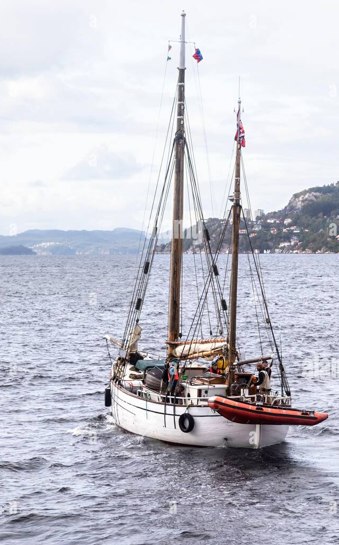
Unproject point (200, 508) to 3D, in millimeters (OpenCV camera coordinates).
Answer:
(1069, 8072, 26418)

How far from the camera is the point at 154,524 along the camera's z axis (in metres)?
25.2

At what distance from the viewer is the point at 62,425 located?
39.1 metres

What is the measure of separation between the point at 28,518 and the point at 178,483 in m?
5.90

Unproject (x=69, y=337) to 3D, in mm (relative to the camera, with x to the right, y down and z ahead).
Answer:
(-9768, 6271, 74654)

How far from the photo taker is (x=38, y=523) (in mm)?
25468

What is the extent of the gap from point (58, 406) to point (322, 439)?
15.6 metres

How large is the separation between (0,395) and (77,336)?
28989mm

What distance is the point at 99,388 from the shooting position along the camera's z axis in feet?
161

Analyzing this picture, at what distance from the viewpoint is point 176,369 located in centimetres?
3448

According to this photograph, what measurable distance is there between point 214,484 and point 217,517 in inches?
125

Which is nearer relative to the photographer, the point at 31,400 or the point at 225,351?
the point at 225,351

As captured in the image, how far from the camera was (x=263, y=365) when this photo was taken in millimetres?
34267

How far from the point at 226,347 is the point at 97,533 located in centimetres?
1322

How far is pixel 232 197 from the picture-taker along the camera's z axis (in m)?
34.2

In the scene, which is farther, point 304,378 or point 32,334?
point 32,334

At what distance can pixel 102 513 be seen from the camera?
86.2 feet

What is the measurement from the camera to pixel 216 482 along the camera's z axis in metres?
28.9

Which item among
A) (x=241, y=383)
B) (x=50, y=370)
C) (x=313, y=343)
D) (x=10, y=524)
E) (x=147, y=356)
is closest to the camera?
(x=10, y=524)

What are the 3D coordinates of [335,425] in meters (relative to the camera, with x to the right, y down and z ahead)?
(8.22, 7.59, 38.14)

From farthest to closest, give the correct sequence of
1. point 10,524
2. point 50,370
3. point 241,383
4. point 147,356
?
point 50,370
point 147,356
point 241,383
point 10,524

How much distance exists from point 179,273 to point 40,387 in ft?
50.4

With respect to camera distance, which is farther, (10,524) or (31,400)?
(31,400)
